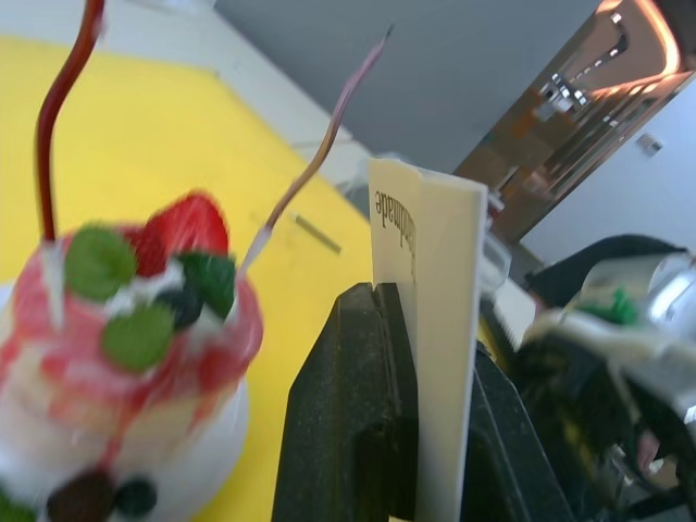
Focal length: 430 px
Prompt: Tell me the distance from the camera to the spot at pixel column 75, row 297. (in millimetres) Answer in JSON.
Response: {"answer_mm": 127}

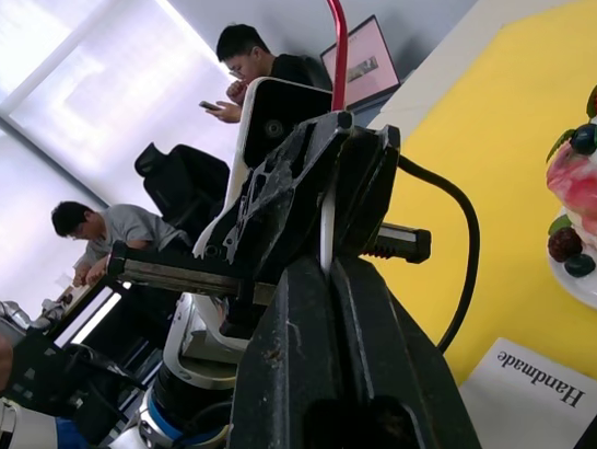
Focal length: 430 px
Prompt: Tell me the distance from the camera to the spot at pixel column 586, row 400. (in millimetres) Answer in JSON.
Response: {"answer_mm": 190}

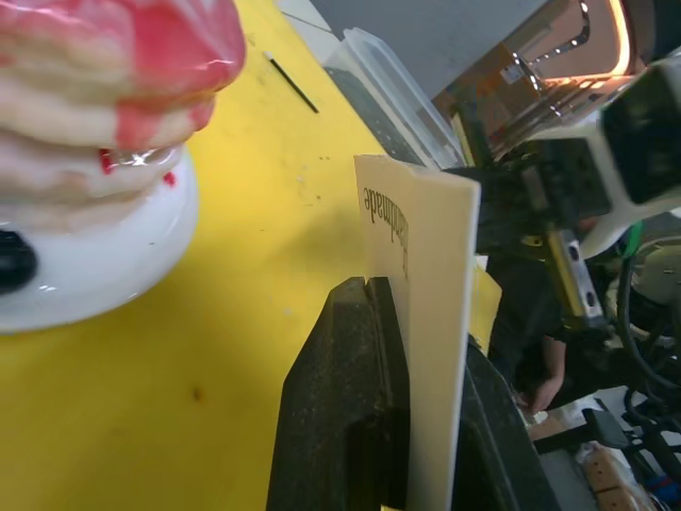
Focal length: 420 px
Prompt: Tell me the distance from the camera to the spot at pixel column 538, row 249. (in millimetres) Answer in JSON.
Response: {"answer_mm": 180}

